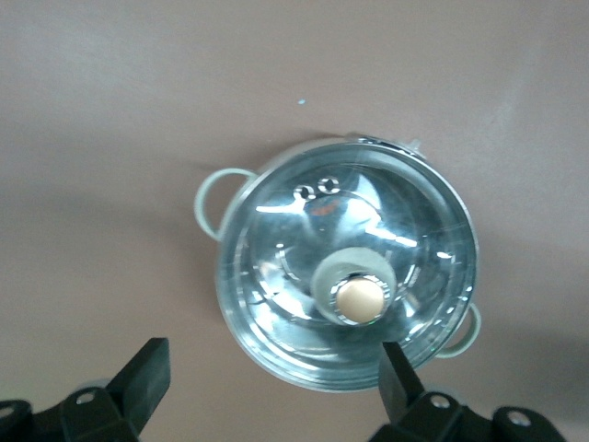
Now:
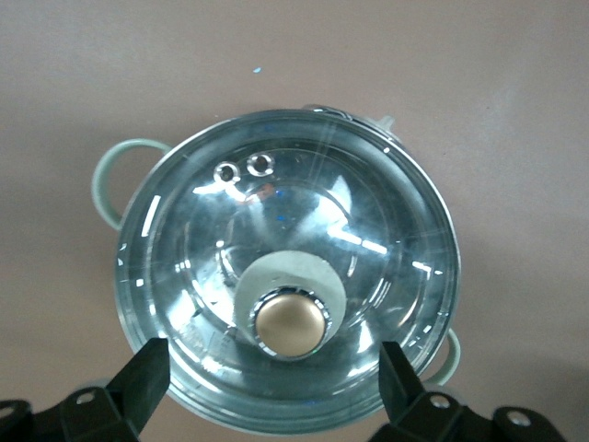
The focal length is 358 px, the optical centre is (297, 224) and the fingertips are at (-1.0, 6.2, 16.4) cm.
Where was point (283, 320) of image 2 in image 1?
[356, 297]
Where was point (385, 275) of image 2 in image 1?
[415, 263]
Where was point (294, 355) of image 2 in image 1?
[364, 322]
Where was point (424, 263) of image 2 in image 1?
[448, 253]
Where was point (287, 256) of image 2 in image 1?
[351, 251]
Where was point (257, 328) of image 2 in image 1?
[337, 304]
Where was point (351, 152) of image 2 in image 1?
[389, 170]
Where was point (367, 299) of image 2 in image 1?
[402, 281]
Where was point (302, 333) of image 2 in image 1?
[370, 306]
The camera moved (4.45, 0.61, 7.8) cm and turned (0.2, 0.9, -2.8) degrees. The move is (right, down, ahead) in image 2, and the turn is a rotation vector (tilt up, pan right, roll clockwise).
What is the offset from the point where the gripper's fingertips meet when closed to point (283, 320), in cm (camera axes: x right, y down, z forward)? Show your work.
Match in image 1: (356, 297)
Lens distortion: small
With the camera's turn undone = (356, 297) rotated by (-0.2, -0.9, 2.8) degrees = (347, 301)
Disparity in x = 347 - 283 = 64 px
Pixels from centre = 347 - 297 = 50 px
Depth = (focal length · move right - pixels from centre · move ahead) / disparity = (358 · 4.45 - 50 · 7.8) / 64 = (1593.1 - 390) / 64 = 1203.1 / 64 = 18.8 cm
Right of the camera = (x - centre x) · depth / focal length = (283 - 297) · 18.8 / 358 = -0.7 cm
Down from the camera = (y - centre y) · depth / focal length = (320 - 224) · 18.8 / 358 = 5.0 cm
From the fingertips = (right, down, depth) - fingertips = (-0.7, 5.0, 18.8) - (-1.0, 6.2, 16.4) = (0.3, -1.2, 2.4) cm
Is that point where the fingertips would close? no
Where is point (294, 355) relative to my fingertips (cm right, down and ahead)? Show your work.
Match in image 1: (364, 322)
Lens distortion: small
With the camera's turn undone = (364, 322) rotated by (-0.2, -0.9, 2.8) degrees = (353, 326)
Disparity in x = 353 - 294 = 59 px
Pixels from centre = 353 - 297 = 56 px
Depth = (focal length · move right - pixels from centre · move ahead) / disparity = (358 · 4.45 - 56 · 7.8) / 59 = (1593.1 - 436.8) / 59 = 1156.3 / 59 = 19.6 cm
Right of the camera = (x - centre x) · depth / focal length = (294 - 297) · 19.6 / 358 = -0.2 cm
Down from the camera = (y - centre y) · depth / focal length = (355 - 224) · 19.6 / 358 = 7.2 cm
From the fingertips = (right, down, depth) - fingertips = (-0.2, 7.2, 19.6) - (-1.0, 6.2, 16.4) = (0.8, 1.0, 3.2) cm
Is that point where the fingertips would close? no
